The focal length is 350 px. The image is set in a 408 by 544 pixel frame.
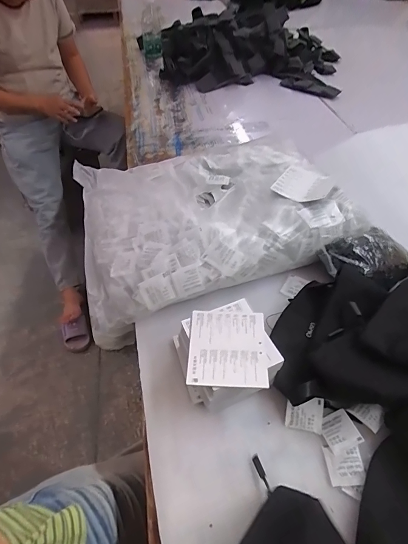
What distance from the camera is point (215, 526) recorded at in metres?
0.35

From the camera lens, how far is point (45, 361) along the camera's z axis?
133.0cm

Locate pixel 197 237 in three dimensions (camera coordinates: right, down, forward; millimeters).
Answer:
(-9, -51, 511)

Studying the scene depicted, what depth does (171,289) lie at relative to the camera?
0.50m

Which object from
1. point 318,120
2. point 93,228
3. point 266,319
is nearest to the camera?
point 266,319

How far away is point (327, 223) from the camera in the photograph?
54.2cm

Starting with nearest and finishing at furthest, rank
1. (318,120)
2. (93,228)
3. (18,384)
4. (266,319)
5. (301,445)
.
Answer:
(301,445)
(266,319)
(93,228)
(318,120)
(18,384)

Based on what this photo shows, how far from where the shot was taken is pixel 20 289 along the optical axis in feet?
4.99

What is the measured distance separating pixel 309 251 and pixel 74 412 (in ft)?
3.60

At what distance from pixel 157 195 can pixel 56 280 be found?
100.5 cm

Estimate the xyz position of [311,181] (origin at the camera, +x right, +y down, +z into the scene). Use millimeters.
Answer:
(185, -155, 599)

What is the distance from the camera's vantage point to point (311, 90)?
1110mm

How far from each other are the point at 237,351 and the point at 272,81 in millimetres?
1078

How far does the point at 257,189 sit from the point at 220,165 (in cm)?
10.7

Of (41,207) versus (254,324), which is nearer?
(254,324)

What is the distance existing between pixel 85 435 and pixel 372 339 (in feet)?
3.50

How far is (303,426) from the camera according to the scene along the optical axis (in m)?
0.41

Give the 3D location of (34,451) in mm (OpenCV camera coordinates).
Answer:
(-546, 577, 1117)

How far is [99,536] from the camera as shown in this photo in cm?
38.6

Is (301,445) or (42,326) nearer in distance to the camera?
(301,445)

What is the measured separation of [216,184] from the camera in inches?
24.41

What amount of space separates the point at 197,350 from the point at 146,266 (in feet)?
0.51

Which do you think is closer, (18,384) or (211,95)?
(211,95)
